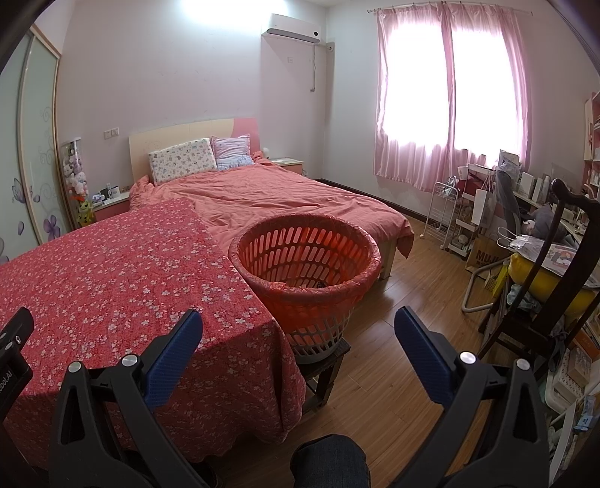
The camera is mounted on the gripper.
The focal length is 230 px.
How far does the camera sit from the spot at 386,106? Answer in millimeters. 2084 mm
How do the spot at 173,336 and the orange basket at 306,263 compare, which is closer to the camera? the spot at 173,336
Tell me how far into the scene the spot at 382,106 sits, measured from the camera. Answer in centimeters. 210.5 cm
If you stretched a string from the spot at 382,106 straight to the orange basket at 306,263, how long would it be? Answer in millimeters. 2364 mm
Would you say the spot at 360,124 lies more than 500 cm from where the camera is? no
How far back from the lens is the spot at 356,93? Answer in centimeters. 238.7 cm
